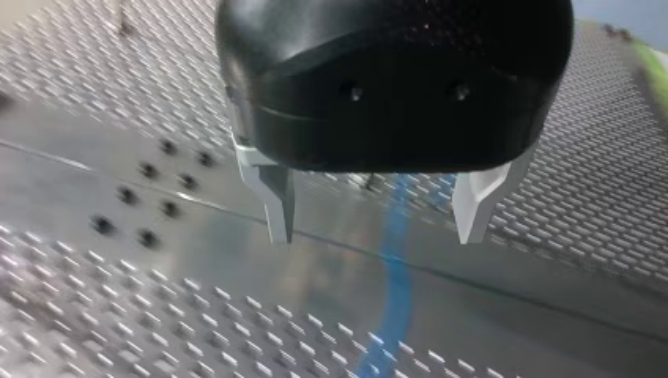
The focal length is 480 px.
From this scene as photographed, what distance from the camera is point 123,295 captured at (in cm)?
27.9

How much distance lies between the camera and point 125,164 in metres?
0.354

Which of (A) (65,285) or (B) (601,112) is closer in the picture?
(A) (65,285)

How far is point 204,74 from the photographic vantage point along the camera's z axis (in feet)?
1.526

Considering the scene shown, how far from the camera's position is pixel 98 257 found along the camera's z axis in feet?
0.962

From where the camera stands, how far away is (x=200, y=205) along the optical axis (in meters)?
0.343

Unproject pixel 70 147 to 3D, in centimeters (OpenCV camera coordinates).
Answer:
(-19.7, -3.9, 35.4)

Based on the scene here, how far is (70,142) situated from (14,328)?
156 millimetres

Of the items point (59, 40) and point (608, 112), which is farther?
point (608, 112)

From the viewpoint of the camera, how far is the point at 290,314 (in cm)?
29.7

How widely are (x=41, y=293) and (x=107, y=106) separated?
186 mm

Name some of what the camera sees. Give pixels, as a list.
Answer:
- blue cable (397, 260)

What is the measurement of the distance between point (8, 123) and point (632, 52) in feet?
2.951

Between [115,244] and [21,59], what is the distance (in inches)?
9.14

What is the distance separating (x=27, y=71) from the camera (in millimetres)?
406

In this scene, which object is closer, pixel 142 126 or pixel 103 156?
pixel 103 156

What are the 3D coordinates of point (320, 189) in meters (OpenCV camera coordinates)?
(-0.014, -0.008, 0.385)

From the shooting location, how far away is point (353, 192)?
0.392 metres
